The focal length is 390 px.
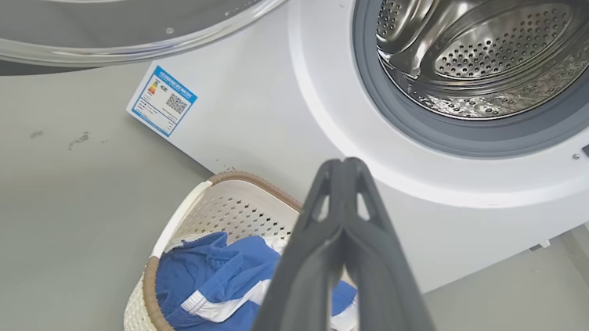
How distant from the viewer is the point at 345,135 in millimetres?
553

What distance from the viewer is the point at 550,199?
0.495m

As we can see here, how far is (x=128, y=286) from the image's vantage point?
539 millimetres

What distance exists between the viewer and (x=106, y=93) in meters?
0.676

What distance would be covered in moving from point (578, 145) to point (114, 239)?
0.634 m

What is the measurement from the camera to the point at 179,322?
0.473 meters

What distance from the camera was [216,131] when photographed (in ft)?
1.988

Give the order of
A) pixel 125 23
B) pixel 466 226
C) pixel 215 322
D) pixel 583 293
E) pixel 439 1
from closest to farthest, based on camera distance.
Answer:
pixel 125 23 → pixel 215 322 → pixel 466 226 → pixel 439 1 → pixel 583 293

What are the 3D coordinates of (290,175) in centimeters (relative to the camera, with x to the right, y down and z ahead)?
(-0.5, 1.6, 61.6)

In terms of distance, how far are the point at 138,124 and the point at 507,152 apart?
0.580 m

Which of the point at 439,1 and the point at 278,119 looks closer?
the point at 278,119

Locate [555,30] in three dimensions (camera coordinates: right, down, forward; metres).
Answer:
(0.512, -0.268, 0.668)

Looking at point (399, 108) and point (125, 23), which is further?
point (399, 108)

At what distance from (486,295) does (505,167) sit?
632mm

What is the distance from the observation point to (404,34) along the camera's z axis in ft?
2.612

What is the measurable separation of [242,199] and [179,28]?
318mm

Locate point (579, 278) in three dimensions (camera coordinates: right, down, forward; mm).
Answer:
(1159, 471, 1413)

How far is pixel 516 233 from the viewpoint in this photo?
54.9 centimetres

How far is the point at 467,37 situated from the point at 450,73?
0.090 m

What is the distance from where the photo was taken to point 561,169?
1.572 ft

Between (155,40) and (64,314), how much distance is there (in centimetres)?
36.8

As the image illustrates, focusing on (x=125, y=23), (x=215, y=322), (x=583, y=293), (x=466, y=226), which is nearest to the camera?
(x=125, y=23)

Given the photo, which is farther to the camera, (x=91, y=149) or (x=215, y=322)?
(x=91, y=149)
